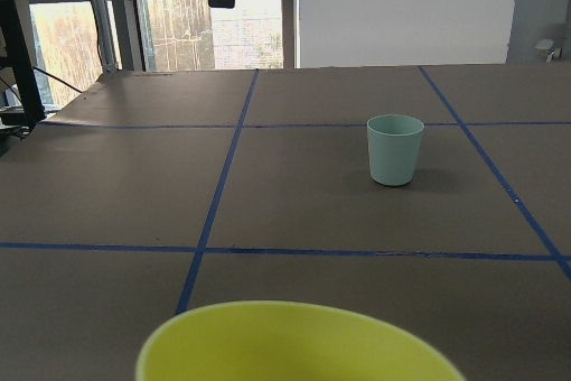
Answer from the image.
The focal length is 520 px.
Query: Which side of the yellow cup at (245, 366) is the inner side, facing the green cup at (394, 133), in the image, right or left?
a: right
b: left
Result: a: right
Query: If the arm was aimed at the green cup at (394, 133) but stopped at the yellow cup at (245, 366), on which side of its target did it miss, left or right?
a: left
b: right
Result: a: left
